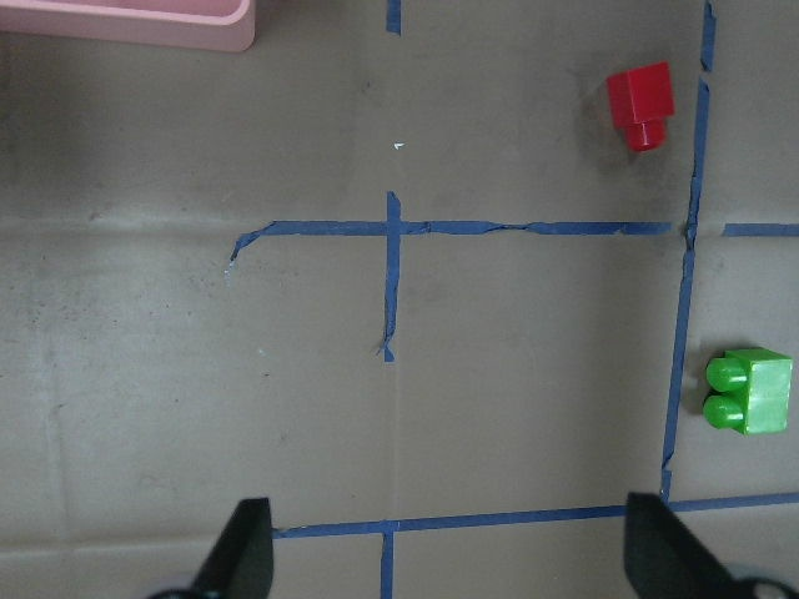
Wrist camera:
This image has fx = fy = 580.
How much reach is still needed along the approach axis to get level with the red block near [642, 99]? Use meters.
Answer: 0.261m ahead.
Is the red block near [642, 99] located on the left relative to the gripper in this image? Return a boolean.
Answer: false
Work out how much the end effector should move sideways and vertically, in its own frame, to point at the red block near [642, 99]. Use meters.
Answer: It's 0.153m right and 0.168m up in the gripper's frame.
